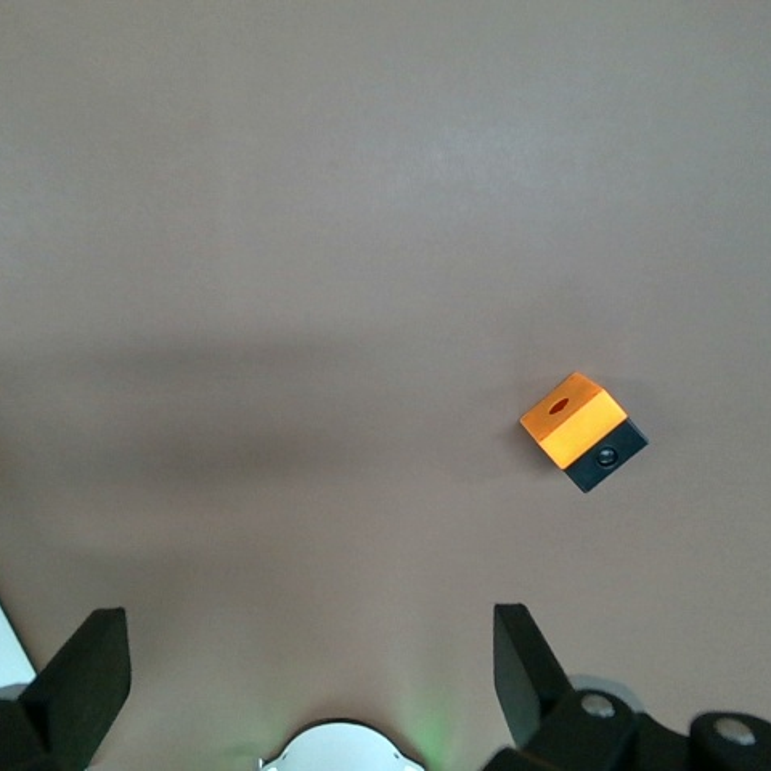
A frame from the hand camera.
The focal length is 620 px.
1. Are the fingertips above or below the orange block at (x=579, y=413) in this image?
below
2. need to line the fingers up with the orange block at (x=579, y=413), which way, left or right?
right
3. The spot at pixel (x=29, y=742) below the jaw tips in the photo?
yes
